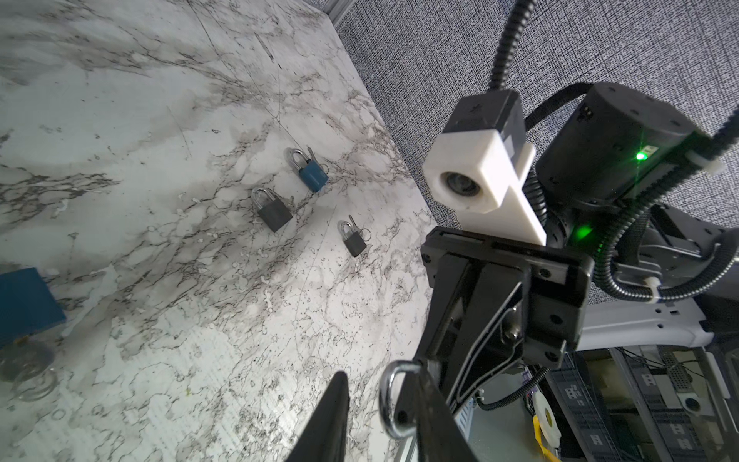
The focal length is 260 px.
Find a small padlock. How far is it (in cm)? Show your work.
Location: (273, 210)
Edge pixels: (254, 188), (284, 224)
Size in pixels = sqrt((284 - 254)^2 + (224 - 188)^2) = 47 px
Actual size: about 5.3 cm
Distance from the camera = focal length * actual size / size in pixels = 260 * 5.3 / 47 = 29.3 cm
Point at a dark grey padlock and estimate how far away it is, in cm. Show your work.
Location: (350, 231)
Edge pixels: (347, 222), (364, 249)
Size in pixels = sqrt((364 - 347)^2 + (249 - 222)^2) = 32 px
Actual size: about 4.9 cm
Distance from the camera = focal length * actual size / size in pixels = 260 * 4.9 / 32 = 39.8 cm
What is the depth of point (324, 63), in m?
0.534
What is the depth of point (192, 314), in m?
0.216
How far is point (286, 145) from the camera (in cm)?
37.0
